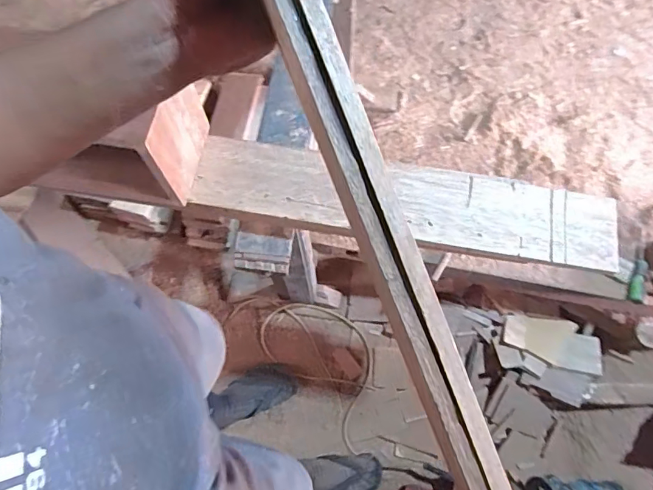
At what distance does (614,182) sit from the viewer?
4.788ft

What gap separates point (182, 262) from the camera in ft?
4.726

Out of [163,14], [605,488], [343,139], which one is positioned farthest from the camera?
[605,488]

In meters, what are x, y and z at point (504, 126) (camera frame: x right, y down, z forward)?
(0.588, -0.391, 1.548)

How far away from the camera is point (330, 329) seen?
1365 mm

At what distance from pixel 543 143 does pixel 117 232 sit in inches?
54.27

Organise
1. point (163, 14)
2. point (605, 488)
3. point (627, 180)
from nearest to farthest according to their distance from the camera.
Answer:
point (163, 14), point (605, 488), point (627, 180)

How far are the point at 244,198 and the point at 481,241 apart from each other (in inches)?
12.40

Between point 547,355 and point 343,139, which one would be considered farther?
point 547,355

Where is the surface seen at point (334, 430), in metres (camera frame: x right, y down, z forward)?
(0.020, 0.497, 1.258)

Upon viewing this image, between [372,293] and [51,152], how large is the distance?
1088 mm

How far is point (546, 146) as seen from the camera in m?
1.511

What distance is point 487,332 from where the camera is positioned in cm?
122.5

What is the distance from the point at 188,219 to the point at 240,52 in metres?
1.041

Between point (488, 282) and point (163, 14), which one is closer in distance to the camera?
point (163, 14)

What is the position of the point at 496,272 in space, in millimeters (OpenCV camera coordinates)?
(394, 64, 1089)

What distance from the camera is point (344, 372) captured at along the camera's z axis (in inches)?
51.75

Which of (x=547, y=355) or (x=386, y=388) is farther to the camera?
(x=386, y=388)

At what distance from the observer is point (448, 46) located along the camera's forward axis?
66.31 inches

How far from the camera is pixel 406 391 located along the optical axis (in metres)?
1.262

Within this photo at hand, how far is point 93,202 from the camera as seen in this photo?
1346 mm

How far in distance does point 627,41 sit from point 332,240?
1353 millimetres

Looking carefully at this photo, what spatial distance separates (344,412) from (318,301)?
310mm
